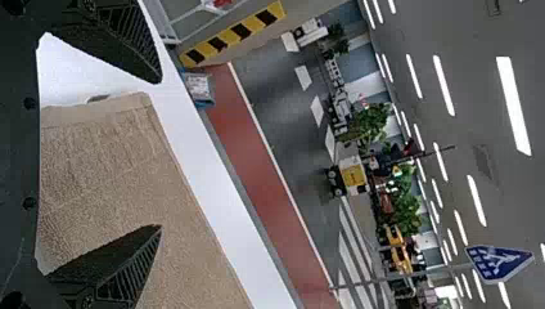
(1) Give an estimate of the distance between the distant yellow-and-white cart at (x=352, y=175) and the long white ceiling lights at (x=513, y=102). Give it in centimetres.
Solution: Approximately 265.4 centimetres.
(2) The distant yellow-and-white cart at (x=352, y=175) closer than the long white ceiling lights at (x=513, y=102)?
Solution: No.
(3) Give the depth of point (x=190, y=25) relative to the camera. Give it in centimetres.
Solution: Close to 185.0 centimetres.
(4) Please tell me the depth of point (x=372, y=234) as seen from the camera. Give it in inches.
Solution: About 314.3 inches from the camera.
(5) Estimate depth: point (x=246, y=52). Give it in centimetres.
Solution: Depth: 246.0 centimetres.
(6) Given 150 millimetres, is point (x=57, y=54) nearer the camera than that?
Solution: No.
